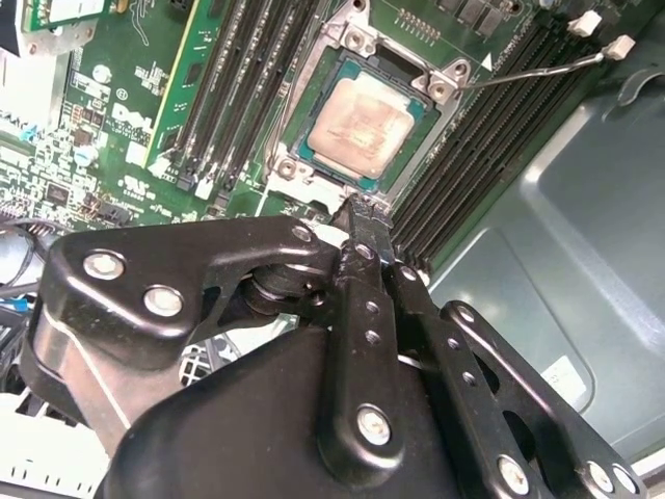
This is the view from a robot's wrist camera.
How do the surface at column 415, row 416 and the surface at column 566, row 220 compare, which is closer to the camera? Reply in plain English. The surface at column 415, row 416 is in front.
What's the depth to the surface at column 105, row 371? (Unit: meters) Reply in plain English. About 0.063 m.
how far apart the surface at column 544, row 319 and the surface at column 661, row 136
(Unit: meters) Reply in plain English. It's about 0.086 m.
